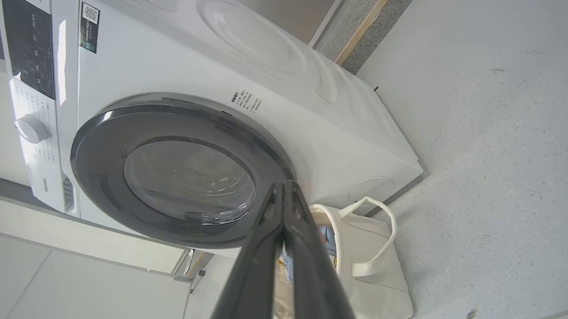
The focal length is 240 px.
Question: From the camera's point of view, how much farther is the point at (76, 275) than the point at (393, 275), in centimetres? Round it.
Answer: 127 cm

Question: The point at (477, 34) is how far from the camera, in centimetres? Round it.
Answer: 59 cm

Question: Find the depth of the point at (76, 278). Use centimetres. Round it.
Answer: 174 cm

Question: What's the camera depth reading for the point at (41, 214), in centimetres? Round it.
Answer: 192 cm

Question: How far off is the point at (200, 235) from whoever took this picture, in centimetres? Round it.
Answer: 68 cm

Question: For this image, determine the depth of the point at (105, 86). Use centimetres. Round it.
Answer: 40 cm

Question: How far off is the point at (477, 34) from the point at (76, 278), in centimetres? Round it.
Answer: 267 cm

